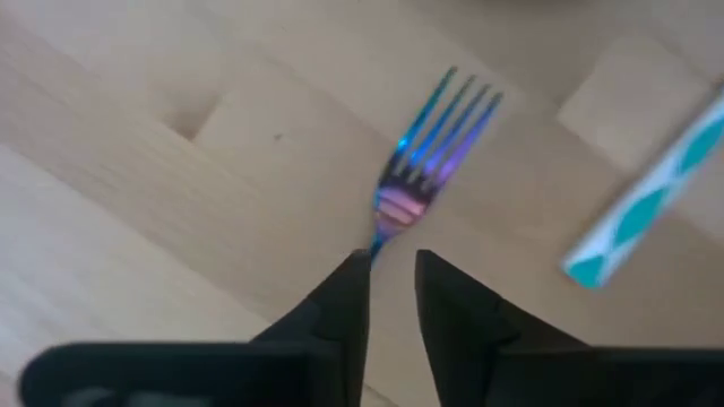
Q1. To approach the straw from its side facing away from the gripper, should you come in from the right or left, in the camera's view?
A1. Right

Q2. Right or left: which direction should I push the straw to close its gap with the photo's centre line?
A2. Left

